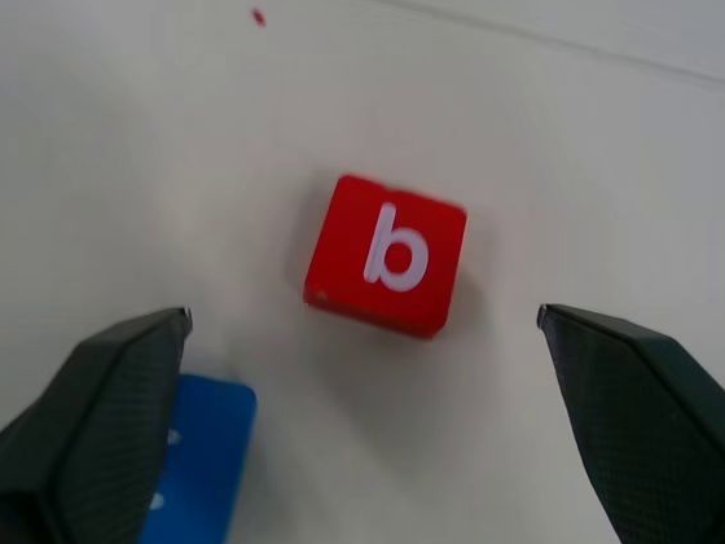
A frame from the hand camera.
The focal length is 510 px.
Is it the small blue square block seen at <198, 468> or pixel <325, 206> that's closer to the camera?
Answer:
small blue square block seen at <198, 468>
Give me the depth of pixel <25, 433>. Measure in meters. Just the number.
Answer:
0.058
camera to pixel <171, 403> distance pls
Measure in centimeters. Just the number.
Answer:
9.0
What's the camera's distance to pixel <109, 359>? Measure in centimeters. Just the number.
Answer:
6.8
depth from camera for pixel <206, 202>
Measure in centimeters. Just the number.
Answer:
12.8
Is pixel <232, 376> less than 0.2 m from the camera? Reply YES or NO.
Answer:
YES
